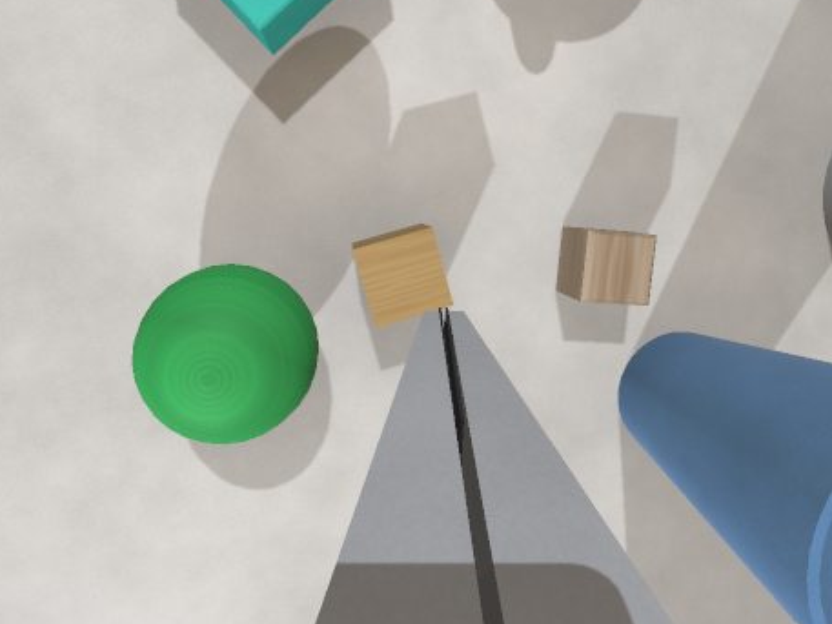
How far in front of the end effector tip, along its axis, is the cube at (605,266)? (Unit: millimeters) 59mm.
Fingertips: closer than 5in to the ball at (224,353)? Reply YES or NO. YES.
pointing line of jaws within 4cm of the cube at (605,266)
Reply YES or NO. NO.
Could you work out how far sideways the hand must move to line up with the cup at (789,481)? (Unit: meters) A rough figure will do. 0.08m to the right.
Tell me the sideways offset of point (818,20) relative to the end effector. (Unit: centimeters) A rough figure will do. 16cm to the right.
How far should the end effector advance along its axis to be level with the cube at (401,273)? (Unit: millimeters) 50mm.
